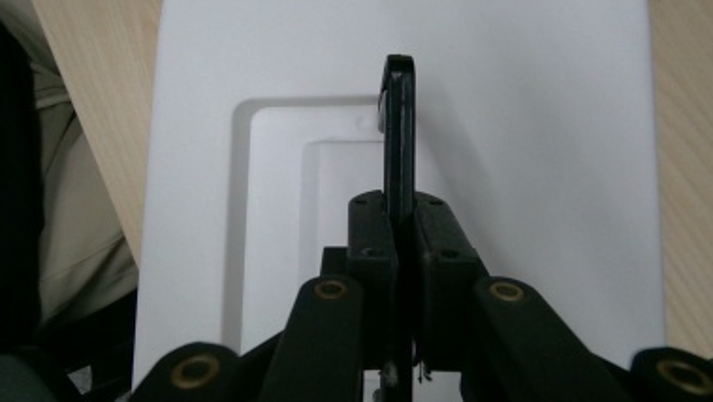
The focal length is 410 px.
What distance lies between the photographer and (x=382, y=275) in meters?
0.077

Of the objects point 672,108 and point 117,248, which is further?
point 117,248

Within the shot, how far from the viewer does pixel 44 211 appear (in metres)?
0.349

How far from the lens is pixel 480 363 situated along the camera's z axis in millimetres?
69

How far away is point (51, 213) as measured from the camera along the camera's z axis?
1.150 feet

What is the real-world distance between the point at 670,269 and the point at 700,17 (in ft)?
0.553

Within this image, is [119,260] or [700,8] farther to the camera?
[119,260]

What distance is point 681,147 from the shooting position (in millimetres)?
263

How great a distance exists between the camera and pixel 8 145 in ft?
1.091

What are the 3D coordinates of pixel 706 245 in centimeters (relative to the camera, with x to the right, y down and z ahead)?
(21.9, 2.8, 25.6)

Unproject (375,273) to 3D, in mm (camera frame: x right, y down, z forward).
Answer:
(4, 14, 77)

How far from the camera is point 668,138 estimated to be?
263 millimetres

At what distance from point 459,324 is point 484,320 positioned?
0.46 inches

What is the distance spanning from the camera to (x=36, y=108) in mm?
369

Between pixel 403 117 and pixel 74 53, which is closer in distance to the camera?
pixel 403 117

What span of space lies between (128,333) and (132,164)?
23.3 centimetres

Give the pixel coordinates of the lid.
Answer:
[540, 109]

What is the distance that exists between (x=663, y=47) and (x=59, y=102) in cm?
50.1
